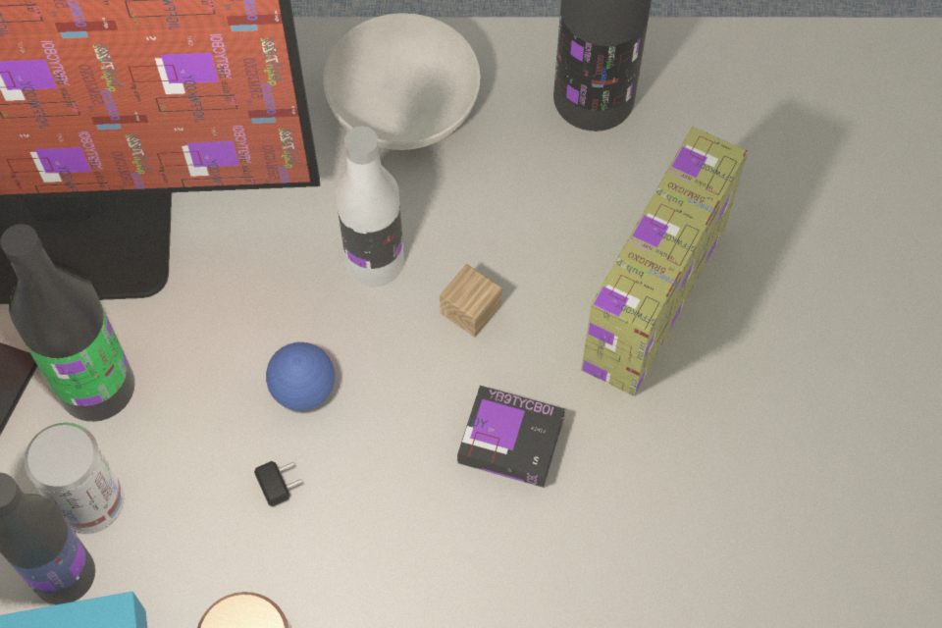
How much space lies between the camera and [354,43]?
1713 millimetres

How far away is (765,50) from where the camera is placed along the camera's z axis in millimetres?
1753

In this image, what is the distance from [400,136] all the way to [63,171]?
0.36 meters

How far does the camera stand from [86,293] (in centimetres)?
140.1

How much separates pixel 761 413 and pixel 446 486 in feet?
1.04

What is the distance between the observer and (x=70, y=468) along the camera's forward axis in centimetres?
141.0

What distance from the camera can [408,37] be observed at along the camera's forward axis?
1.73 metres

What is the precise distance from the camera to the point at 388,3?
263.3cm

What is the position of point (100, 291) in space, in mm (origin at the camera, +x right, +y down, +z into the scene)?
(-374, -22, 1612)

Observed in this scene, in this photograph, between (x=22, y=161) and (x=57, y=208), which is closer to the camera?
(x=22, y=161)

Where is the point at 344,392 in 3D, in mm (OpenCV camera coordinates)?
(-124, 77, 1575)

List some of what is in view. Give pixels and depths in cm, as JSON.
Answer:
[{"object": "plug", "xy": [274, 482], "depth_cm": 151.5}, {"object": "bottle", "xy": [67, 331], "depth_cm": 139.2}]

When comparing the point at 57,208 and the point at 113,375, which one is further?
the point at 57,208

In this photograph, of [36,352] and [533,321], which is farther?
[533,321]

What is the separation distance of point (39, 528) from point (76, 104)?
0.38 metres

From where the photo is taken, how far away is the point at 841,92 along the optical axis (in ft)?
5.67

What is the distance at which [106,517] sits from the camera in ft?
4.90

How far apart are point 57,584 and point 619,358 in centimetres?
55.5
